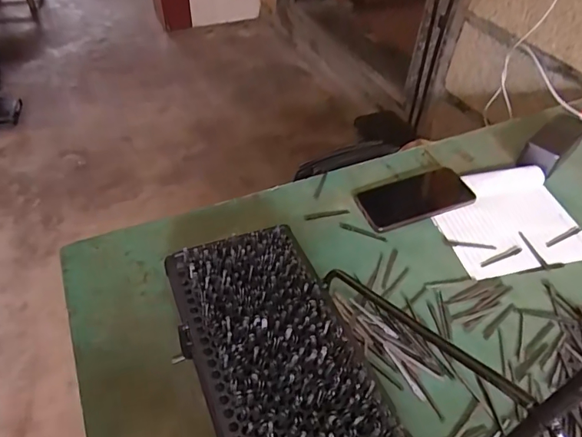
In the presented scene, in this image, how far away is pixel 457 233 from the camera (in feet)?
2.023

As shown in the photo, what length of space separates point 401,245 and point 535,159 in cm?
28.2

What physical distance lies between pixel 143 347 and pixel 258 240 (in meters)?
0.168

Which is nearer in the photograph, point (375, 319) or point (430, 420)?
point (430, 420)

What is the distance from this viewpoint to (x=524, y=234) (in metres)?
0.623

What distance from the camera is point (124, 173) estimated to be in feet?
4.971

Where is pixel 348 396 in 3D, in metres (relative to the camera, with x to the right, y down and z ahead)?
(0.048, 0.149, 0.377)

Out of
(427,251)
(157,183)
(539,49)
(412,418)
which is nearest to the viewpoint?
(412,418)

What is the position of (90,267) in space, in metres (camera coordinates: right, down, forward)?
(-0.246, 0.060, 0.548)

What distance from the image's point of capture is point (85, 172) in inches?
60.91

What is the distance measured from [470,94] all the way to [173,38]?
1.666 metres

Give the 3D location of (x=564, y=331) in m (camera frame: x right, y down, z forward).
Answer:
(0.314, 0.129, 0.520)

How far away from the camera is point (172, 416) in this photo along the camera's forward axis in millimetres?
435

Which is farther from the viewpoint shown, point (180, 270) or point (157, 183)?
point (157, 183)

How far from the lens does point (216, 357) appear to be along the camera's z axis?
403mm

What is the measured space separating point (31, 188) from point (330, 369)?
1.511 metres

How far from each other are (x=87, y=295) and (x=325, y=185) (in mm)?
358

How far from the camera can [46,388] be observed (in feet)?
3.528

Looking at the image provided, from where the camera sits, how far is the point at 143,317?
50.9 cm

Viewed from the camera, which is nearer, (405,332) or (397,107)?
(405,332)

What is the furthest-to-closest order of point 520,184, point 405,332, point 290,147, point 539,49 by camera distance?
point 290,147 → point 539,49 → point 520,184 → point 405,332

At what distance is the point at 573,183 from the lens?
0.718 m

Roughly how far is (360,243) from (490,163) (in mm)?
311
